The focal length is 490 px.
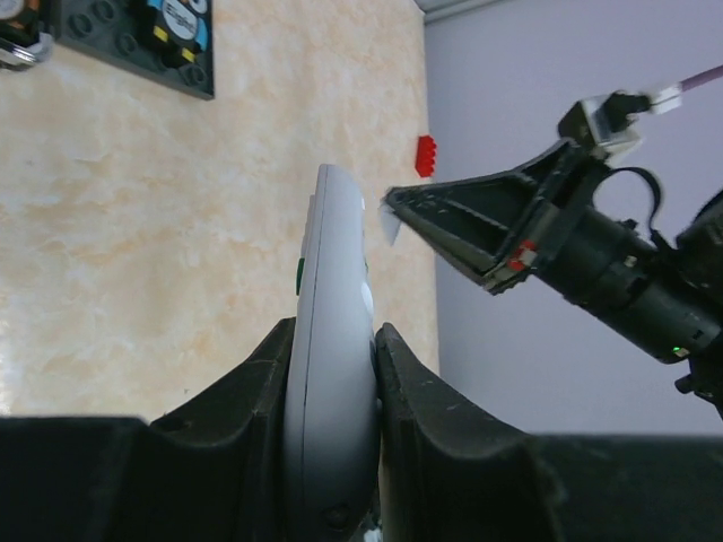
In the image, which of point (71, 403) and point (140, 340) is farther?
point (140, 340)

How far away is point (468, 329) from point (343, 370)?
839 millimetres

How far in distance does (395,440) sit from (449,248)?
0.237 meters

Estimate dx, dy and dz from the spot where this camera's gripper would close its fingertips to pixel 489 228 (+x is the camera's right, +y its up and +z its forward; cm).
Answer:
(8.8, 4.6, 16.0)

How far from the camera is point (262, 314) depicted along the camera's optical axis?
1.493 ft

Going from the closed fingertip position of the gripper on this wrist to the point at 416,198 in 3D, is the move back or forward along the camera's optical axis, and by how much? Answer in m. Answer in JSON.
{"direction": "forward", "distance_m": 0.169}

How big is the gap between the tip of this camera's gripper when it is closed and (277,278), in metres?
0.336

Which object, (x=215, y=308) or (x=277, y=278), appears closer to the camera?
(x=215, y=308)

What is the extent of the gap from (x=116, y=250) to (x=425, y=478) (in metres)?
0.315

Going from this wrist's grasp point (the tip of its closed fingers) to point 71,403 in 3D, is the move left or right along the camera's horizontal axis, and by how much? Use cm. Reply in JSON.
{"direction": "left", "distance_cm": 17.0}

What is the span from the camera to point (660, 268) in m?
0.300

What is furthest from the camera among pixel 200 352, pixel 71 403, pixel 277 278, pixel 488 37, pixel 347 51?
pixel 488 37

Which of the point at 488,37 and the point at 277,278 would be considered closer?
the point at 277,278

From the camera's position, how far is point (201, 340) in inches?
15.20

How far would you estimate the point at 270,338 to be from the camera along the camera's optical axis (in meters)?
0.127

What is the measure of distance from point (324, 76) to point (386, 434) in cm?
54.0

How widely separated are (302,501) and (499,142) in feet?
2.893

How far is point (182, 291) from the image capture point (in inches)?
14.59

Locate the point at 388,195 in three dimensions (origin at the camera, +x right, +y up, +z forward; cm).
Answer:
(1.7, 4.9, 32.0)

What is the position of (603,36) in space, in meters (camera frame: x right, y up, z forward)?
(0.392, 0.381, 0.808)

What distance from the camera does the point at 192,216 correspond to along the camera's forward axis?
1.257 feet

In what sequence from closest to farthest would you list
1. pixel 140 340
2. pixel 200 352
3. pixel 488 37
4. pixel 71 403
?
pixel 71 403, pixel 140 340, pixel 200 352, pixel 488 37

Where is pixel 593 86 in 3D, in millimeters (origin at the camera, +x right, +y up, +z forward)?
(379, 303, 816)

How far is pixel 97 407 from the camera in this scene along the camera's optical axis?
304 mm

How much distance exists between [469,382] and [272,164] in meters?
0.612

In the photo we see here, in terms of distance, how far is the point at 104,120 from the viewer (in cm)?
31.7

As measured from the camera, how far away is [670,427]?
77.3 centimetres
